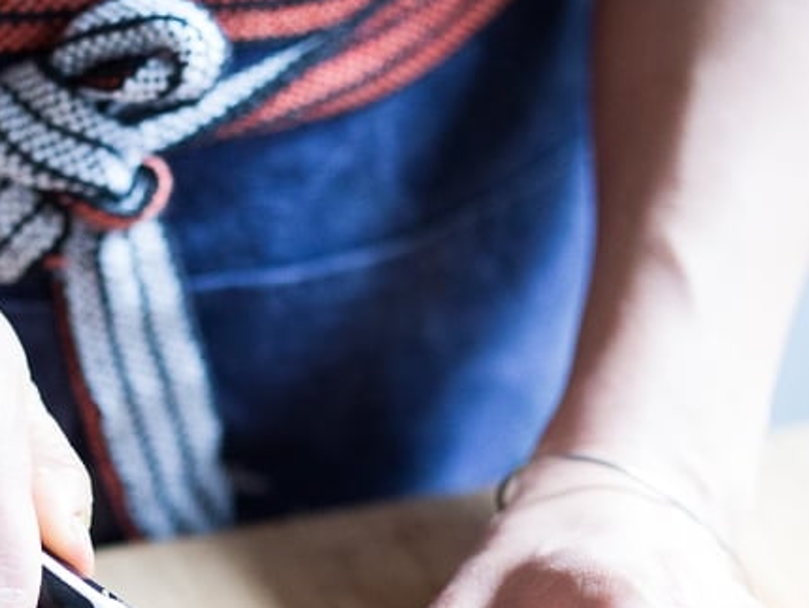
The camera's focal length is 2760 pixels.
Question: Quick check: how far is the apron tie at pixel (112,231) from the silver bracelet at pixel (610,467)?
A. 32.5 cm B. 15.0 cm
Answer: B.

